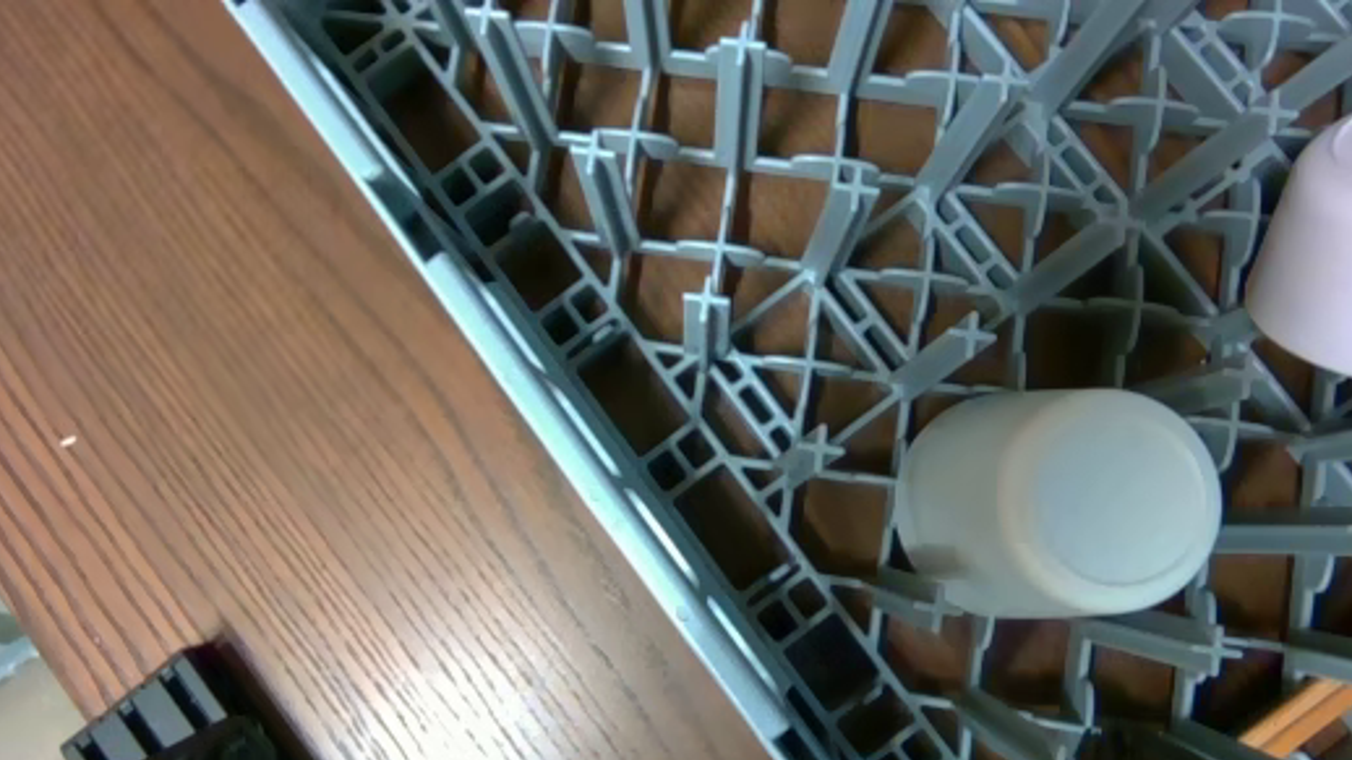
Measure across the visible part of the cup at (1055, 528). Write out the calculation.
Actual span ~ 5.9 cm
Endpoints: (1055, 390), (1055, 617)
Span in pixels = 617 - 390 = 227 px
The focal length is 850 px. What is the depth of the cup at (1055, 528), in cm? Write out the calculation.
Depth = focal length * actual span / span in pixels = 850 * 5.9 / 227 = 22.1 cm
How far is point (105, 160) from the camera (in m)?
0.349
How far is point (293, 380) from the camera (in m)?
0.338
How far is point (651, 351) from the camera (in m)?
0.314
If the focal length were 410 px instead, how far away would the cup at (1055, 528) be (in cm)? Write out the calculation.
Depth = focal length * actual span / span in pixels = 410 * 5.9 / 227 = 10.7 cm
